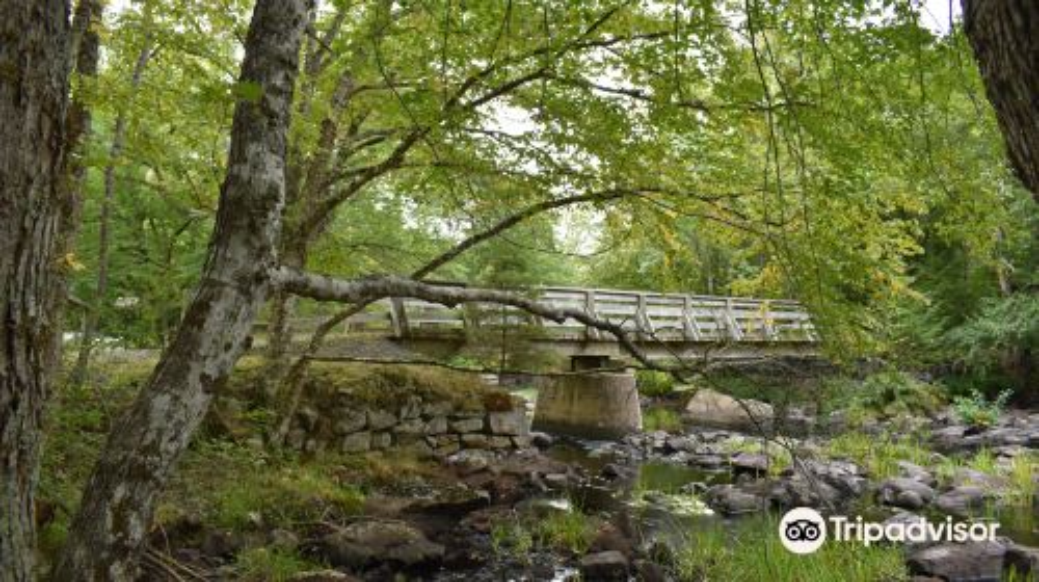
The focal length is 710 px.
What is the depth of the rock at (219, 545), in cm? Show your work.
Endpoints: (201, 542), (241, 548)
Physical span ~ 32.1 cm
Apparent span = sqrt((241 - 201)**2 + (548 - 542)**2) = 40 px
Distance = focal length * physical span / apparent span = 710 * 32.1 / 40 = 569.8 cm
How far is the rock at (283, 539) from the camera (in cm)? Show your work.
Endpoints: (268, 536), (299, 541)
Physical span ~ 25.8 cm
Apparent span = sqrt((299 - 268)**2 + (541 - 536)**2) = 31 px
Distance = focal length * physical span / apparent span = 710 * 25.8 / 31 = 590.9 cm
